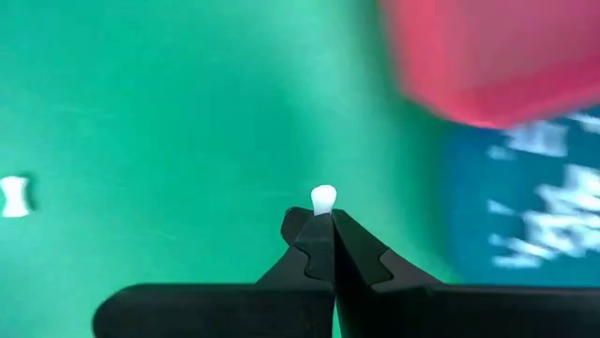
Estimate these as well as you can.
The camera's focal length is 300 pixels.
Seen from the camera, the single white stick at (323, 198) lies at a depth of 106 millimeters.
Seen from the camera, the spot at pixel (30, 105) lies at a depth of 171 millimeters.
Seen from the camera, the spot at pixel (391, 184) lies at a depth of 202 millimeters.
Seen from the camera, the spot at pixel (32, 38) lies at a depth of 164 millimeters.
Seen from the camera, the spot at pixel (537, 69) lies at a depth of 185 millimeters.
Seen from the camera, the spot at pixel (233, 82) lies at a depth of 179 millimeters.
